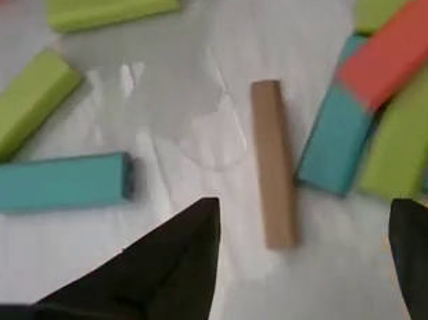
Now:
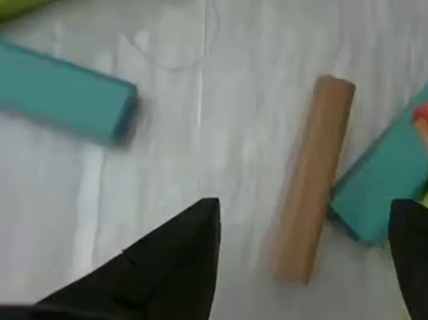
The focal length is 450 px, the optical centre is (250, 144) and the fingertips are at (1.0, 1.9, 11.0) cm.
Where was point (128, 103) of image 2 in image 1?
[124, 166]
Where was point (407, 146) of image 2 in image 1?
[340, 105]
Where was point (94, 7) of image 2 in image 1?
[77, 108]
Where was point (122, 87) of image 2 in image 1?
[117, 157]
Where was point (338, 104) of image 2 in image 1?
[269, 101]
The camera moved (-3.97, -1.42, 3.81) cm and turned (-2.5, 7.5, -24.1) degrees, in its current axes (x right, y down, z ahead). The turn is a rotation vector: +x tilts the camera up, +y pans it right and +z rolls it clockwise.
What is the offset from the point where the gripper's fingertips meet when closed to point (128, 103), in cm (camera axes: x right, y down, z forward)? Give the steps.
Match in image 1: (124, 166)
Lens distortion: small
Without the rotation = (124, 166) rotated by (2.5, -7.5, 24.1) degrees = (65, 79)
Disparity in x = 65 − 128 = -63 px
Pixels from centre = 65 − 250 = -185 px
Depth = (focal length × move right − pixels from centre × move ahead) ÷ disparity = (450 × (-3.97) − (-185) × 3.81) ÷ (-63) = (-1786.5 − (-704.85)) ÷ (-63) = -1081.65 ÷ (-63) = 17.2 cm
Right of the camera = (x − centre x) × depth ÷ focal length = (128 − 250) × 17.2 ÷ 450 = -4.7 cm
Down from the camera = (y − centre y) × depth ÷ focal length = (103 − 144) × 17.2 ÷ 450 = -1.6 cm
From the fingertips = (right, down, depth) − fingertips = (-4.7, -1.6, 17.2) − (1.0, 1.9, 11.0) = (-5.7, -3.5, 6.2) cm
Between the fingers? no
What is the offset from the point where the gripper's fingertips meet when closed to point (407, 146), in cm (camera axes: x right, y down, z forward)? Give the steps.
Match in image 1: (340, 105)
Lens distortion: small
Without the rotation = (340, 105) rotated by (2.5, -7.5, 24.1) degrees = (294, 114)
Disparity in x = 294 − 407 = -113 px
Pixels from centre = 294 − 250 = 44 px
Depth = (focal length × move right − pixels from centre × move ahead) ÷ disparity = (450 × (-3.97) − 44 × 3.81) ÷ (-113) = (-1786.5 − 167.64) ÷ (-113) = -1954.14 ÷ (-113) = 17.3 cm
Right of the camera = (x − centre x) × depth ÷ focal length = (407 − 250) × 17.3 ÷ 450 = 6.0 cm
Down from the camera = (y − centre y) × depth ÷ focal length = (146 − 144) × 17.3 ÷ 450 = 0.1 cm
From the fingertips = (right, down, depth) − fingertips = (6.0, 0.1, 17.3) − (1.0, 1.9, 11.0) = (5.0, -1.8, 6.3) cm
Between the fingers? no
